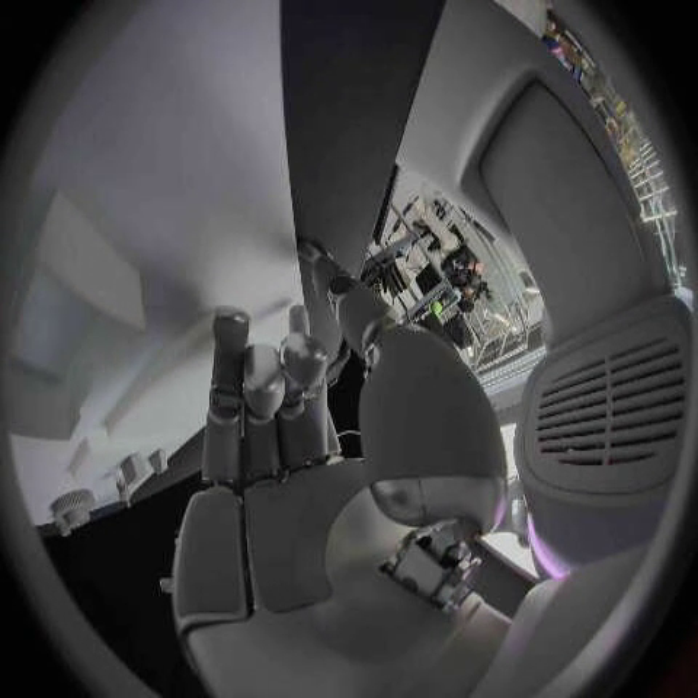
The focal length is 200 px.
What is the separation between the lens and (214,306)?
8.7cm

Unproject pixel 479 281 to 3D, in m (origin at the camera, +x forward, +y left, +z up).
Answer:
(2.278, -1.857, 0.740)

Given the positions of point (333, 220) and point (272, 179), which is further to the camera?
point (333, 220)

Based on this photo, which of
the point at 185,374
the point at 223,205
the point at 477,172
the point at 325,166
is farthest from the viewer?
the point at 477,172

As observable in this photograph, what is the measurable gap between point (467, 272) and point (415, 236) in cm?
161.6

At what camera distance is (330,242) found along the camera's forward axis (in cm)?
12.8

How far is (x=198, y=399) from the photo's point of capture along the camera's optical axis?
14.3cm

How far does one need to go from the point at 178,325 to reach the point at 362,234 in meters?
0.135

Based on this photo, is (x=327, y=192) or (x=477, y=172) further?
(x=477, y=172)

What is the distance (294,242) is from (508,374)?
11.661 ft

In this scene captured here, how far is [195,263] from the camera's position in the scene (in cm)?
6.1

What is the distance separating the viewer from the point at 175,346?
0.082 m

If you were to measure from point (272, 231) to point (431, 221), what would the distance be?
7.917ft

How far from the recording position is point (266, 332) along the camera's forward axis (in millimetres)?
154

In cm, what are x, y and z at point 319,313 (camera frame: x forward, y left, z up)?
(22.5, 3.0, 3.3)

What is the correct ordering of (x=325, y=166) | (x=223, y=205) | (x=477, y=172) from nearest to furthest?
(x=223, y=205) → (x=325, y=166) → (x=477, y=172)

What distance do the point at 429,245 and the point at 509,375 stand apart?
2084 millimetres

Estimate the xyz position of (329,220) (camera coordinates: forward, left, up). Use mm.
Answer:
(108, 9, 61)

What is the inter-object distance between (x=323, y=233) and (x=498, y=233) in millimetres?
215

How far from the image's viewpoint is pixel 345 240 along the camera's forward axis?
138 millimetres

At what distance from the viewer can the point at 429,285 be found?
4.467ft

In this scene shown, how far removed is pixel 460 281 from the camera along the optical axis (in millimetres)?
2313

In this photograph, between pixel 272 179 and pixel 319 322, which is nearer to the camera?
pixel 272 179
